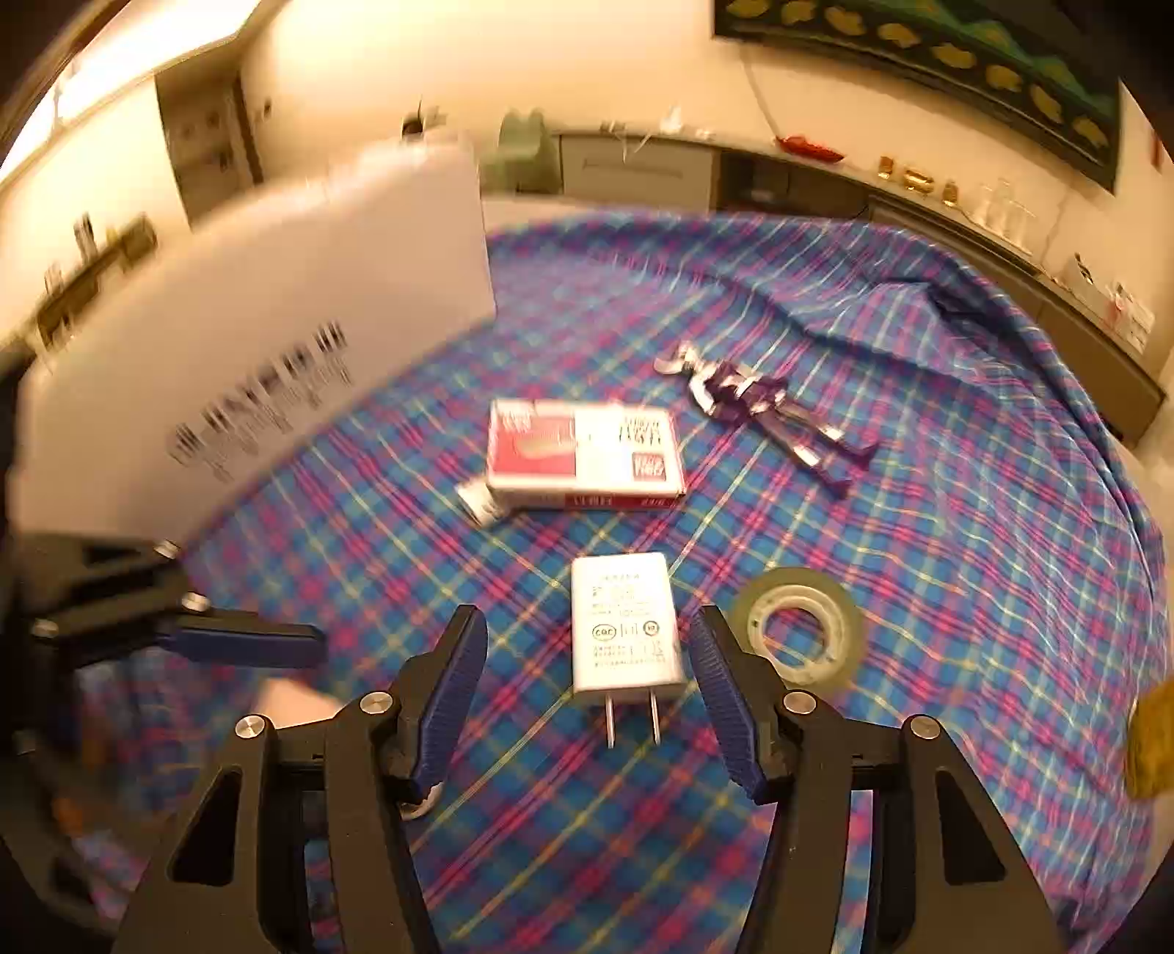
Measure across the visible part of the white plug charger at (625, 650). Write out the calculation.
Physical size ≈ 2.9 cm
Edges: (573, 653), (678, 647)
Apparent size = √((678 − 573)² + (653 − 647)²) = 105 px
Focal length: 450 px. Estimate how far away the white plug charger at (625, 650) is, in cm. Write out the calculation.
Depth = focal length × physical size / apparent size = 450 × 2.9 / 105 = 12.4 cm
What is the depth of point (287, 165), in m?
2.354
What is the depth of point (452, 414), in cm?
21.3
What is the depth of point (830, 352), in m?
0.236
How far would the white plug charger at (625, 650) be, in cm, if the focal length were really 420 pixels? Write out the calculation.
Depth = focal length × physical size / apparent size = 420 × 2.9 / 105 = 11.6 cm
